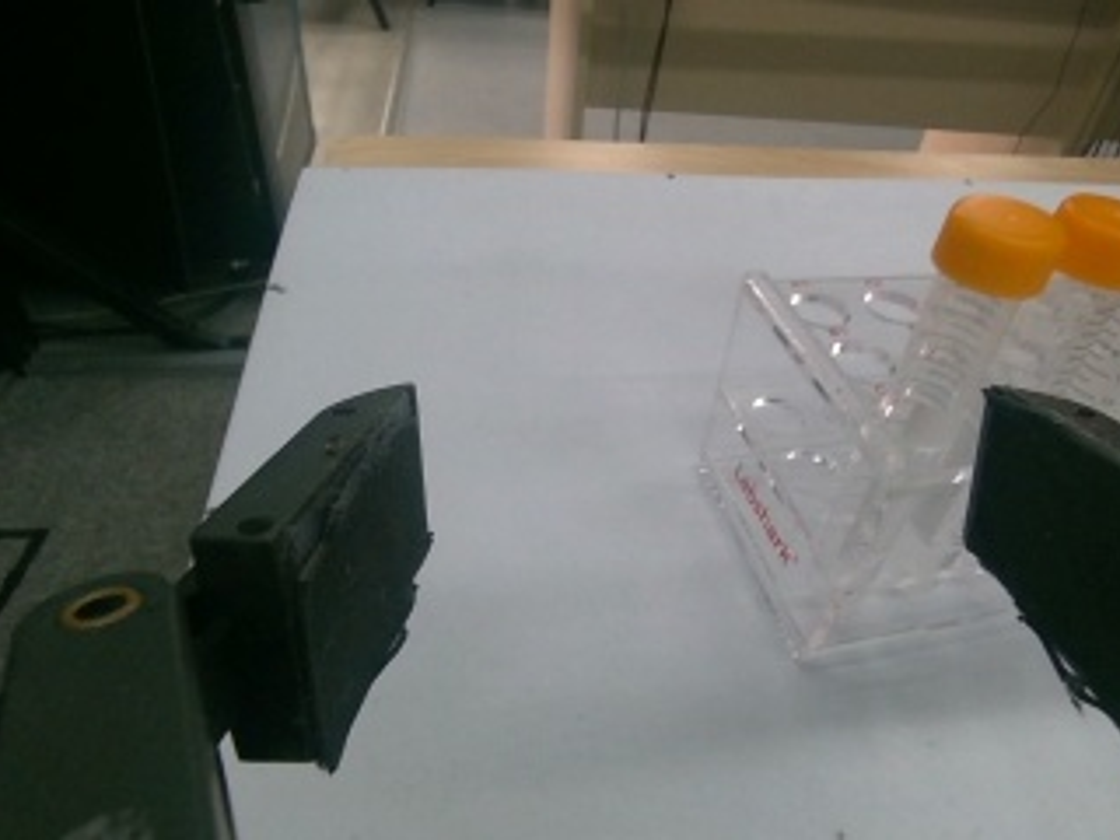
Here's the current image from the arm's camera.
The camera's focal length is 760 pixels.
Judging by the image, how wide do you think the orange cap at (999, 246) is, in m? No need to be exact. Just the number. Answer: 0.02
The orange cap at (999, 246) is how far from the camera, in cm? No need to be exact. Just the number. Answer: 13
